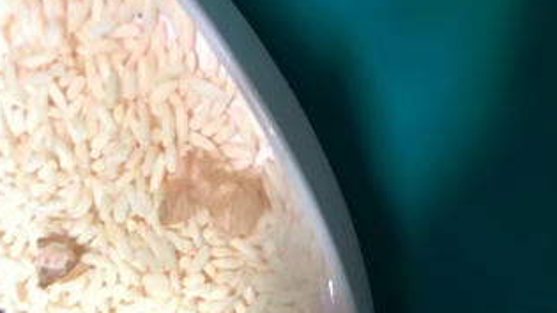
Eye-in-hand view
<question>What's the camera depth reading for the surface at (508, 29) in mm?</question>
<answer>I'd estimate 73 mm.</answer>
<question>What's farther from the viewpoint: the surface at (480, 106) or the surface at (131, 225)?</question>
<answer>Looks like the surface at (131, 225).</answer>
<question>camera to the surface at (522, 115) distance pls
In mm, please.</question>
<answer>Close to 76 mm.</answer>
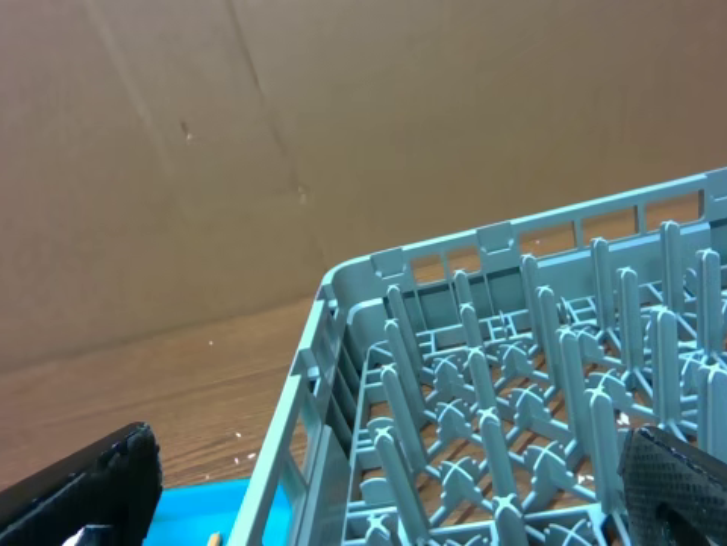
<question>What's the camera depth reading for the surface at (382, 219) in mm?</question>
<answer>I'd estimate 618 mm.</answer>
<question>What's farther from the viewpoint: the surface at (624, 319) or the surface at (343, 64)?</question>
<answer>Looks like the surface at (343, 64).</answer>
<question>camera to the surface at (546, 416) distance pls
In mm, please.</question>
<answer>Close to 321 mm.</answer>
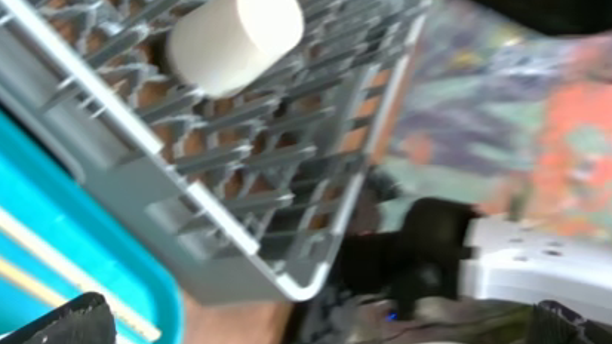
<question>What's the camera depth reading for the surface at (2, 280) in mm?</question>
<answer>I'd estimate 300 mm.</answer>
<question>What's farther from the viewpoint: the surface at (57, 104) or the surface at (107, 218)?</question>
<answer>Looks like the surface at (107, 218).</answer>
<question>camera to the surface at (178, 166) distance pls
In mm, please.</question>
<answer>Close to 393 mm.</answer>
